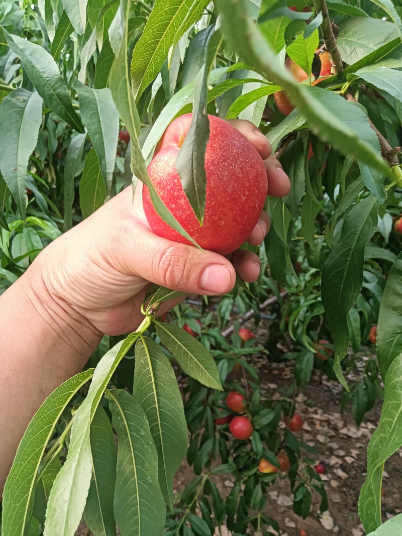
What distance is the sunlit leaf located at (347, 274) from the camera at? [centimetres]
roughly 35.5 centimetres

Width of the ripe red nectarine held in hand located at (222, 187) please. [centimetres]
roughly 7.1 centimetres

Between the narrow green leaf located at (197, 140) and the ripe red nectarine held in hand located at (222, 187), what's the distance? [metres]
roughly 0.070 metres

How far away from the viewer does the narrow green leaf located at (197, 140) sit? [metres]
roughly 0.228 metres

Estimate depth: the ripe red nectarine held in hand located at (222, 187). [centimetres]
roughly 29.6 centimetres

